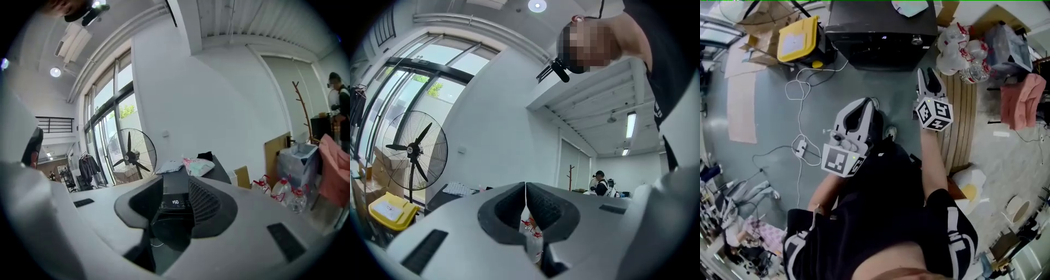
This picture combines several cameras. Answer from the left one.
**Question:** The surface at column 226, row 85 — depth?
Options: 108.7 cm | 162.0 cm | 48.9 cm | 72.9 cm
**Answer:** 108.7 cm

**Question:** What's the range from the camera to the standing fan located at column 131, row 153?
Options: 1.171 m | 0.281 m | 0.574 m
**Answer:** 1.171 m

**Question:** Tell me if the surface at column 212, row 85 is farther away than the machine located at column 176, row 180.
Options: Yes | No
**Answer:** Yes

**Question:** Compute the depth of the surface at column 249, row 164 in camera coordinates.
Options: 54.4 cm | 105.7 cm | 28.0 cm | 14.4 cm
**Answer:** 105.7 cm

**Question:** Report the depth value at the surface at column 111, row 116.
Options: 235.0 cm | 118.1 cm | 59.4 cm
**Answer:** 235.0 cm

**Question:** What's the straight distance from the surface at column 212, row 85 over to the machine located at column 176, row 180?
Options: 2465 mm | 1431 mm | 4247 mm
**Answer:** 1431 mm

